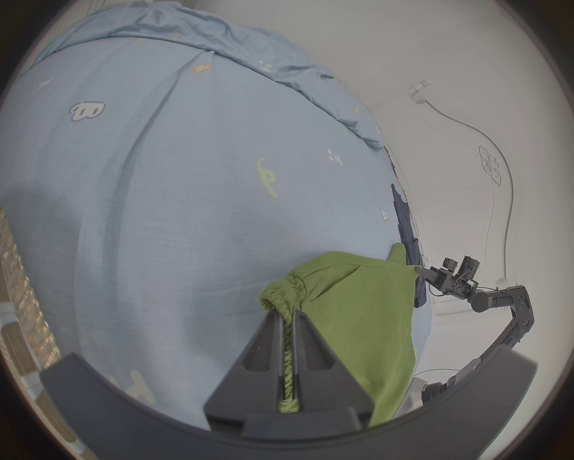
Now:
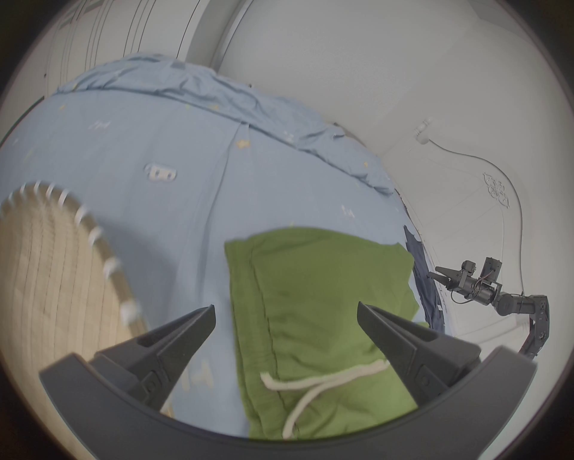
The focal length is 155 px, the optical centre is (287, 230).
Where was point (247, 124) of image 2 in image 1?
[212, 51]
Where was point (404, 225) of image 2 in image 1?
[392, 184]
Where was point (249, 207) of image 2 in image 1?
[196, 137]
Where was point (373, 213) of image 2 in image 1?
[362, 164]
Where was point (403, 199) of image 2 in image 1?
[391, 157]
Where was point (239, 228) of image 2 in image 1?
[176, 166]
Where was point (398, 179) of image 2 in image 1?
[388, 136]
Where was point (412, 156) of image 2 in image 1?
[405, 115]
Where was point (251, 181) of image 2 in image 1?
[205, 106]
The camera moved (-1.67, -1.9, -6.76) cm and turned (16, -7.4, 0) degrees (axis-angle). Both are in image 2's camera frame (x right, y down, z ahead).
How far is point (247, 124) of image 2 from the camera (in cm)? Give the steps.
Same point in image 1: (212, 51)
Lens distortion: too large to triangulate
Depth by eye ~ 37.3 cm
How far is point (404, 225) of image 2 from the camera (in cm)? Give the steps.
Same point in image 1: (392, 184)
Lens distortion: too large to triangulate
Depth by eye ~ 64.7 cm
